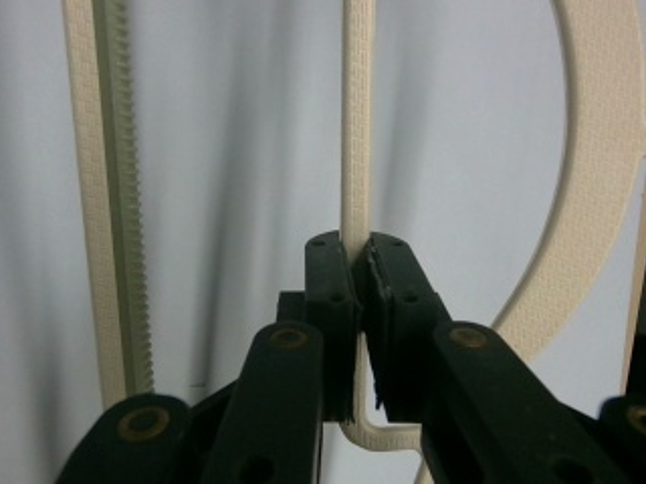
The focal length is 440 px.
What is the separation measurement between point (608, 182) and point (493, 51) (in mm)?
180

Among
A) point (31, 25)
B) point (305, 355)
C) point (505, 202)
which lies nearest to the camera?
point (305, 355)

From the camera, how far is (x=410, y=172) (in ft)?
0.68

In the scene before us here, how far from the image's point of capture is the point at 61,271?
0.417 feet

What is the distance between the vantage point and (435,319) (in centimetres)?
7.3

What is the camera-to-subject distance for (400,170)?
0.666 ft

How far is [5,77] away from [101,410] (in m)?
0.10

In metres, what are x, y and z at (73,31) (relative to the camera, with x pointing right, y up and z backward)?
(-0.047, 0.040, -0.082)

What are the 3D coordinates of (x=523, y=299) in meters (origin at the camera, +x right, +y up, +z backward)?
(0.040, -0.012, -0.088)

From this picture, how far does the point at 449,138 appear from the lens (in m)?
0.22

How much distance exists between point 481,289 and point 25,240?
21.7cm

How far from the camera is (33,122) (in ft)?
0.39

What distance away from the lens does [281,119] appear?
0.540ft

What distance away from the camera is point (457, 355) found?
0.208 feet

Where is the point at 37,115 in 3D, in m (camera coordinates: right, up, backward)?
(-0.079, 0.035, -0.120)

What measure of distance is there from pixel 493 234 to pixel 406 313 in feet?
0.65

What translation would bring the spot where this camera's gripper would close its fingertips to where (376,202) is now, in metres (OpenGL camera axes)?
(0.017, 0.024, -0.084)

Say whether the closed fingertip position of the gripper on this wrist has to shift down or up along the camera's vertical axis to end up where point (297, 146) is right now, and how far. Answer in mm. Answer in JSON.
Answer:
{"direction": "up", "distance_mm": 44}

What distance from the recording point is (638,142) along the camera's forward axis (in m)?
0.08

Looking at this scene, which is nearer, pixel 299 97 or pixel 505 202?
pixel 299 97

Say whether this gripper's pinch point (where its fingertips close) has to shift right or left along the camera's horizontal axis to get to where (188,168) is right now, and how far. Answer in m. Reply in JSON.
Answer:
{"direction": "left", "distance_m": 0.052}

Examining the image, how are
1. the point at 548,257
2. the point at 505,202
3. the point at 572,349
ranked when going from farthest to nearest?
the point at 572,349, the point at 505,202, the point at 548,257

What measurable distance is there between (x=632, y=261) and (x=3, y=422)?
0.43 meters

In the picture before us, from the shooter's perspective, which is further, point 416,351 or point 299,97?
point 299,97

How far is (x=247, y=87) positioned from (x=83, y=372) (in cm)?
10.8

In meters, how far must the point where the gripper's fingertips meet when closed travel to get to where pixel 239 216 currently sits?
0.06

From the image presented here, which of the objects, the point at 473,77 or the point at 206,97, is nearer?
the point at 206,97
